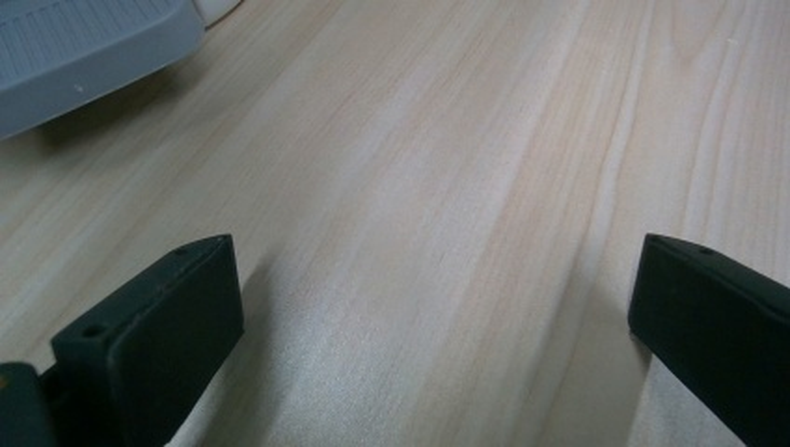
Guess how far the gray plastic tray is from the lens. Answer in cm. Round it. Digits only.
9
